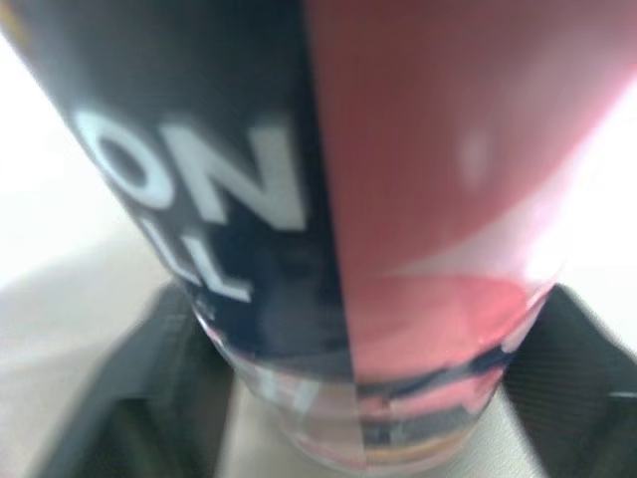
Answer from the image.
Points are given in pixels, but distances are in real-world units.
| distance between the spot at <589, 321> and the spot at <417, 462> | 0.04 metres |
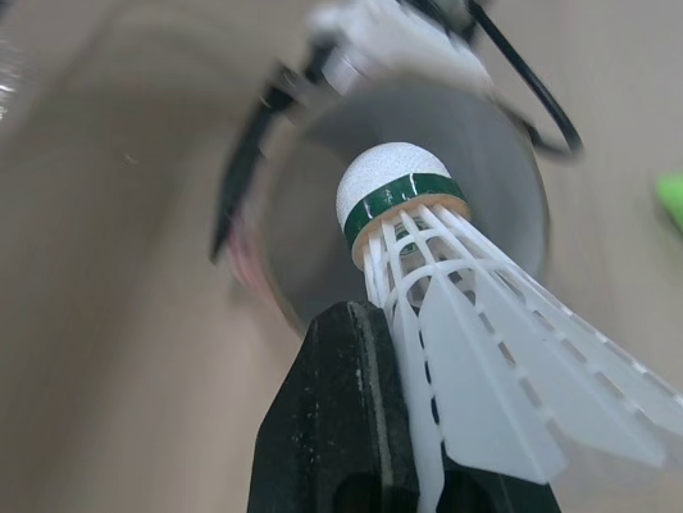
| distance between the spot at <204, 431> and the spot at <408, 268> | 0.14 metres |
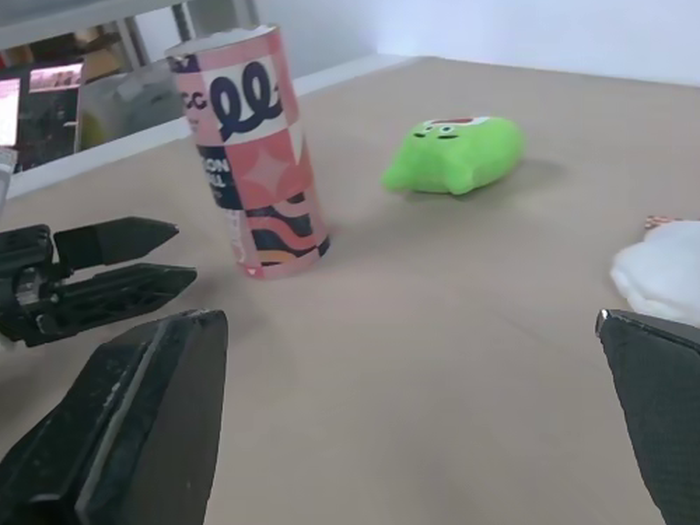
| distance between the spot at <398, 259> and the spot at <164, 455> | 0.33 metres |
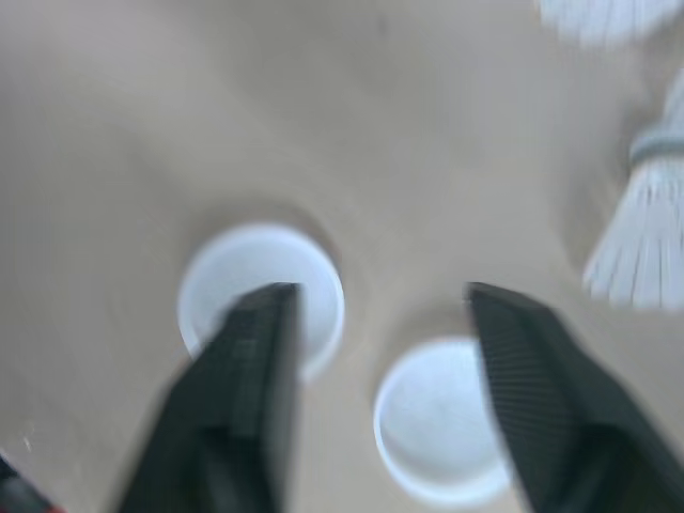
| distance between the spot at <51, 493> and the spot at <395, 481> | 0.14 metres |
